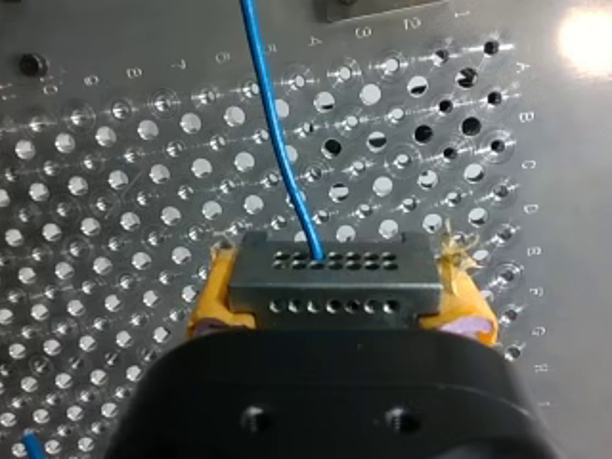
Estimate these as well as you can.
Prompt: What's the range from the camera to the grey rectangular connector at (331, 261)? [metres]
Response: The depth is 0.121 m.

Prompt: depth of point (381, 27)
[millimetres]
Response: That's 248 mm.

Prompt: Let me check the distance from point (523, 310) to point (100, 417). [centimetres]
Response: It comes to 23.3 cm.

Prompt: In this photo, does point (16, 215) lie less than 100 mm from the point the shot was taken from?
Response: no

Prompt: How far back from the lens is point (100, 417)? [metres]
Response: 0.320 m.

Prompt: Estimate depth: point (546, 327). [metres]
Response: About 0.287 m from the camera.

